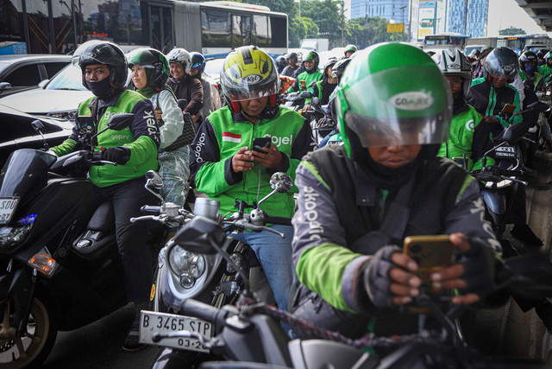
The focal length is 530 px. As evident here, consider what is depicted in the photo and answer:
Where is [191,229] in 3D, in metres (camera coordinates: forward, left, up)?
(1.53, 0.25, -0.13)

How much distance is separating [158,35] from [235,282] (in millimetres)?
17728

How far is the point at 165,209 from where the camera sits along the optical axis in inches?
104

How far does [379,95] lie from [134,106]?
258cm

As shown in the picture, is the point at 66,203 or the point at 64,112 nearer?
the point at 66,203

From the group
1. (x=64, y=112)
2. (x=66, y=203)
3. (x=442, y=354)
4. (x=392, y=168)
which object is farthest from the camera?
(x=64, y=112)

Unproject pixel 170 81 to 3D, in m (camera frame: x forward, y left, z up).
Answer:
(7.58, 1.52, 1.48)

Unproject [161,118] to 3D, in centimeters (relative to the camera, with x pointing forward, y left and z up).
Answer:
(523, 114, 65)

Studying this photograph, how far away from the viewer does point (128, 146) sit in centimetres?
359

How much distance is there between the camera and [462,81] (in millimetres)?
4586

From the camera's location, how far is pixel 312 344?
133cm

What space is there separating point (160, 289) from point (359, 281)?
144cm

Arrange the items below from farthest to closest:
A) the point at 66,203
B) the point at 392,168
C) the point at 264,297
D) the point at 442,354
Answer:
the point at 66,203, the point at 264,297, the point at 392,168, the point at 442,354

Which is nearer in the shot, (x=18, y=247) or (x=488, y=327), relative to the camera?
(x=18, y=247)

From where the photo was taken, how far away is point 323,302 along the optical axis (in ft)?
5.77

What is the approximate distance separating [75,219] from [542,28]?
2870 centimetres

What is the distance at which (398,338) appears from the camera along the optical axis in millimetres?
1253

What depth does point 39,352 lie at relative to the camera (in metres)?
3.22

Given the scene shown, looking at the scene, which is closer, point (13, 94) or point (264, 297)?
point (264, 297)

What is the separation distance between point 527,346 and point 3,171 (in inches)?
144

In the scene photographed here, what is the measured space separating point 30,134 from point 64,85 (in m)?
2.66

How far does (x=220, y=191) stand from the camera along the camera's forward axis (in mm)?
2996

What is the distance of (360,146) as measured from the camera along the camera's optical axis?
175 cm
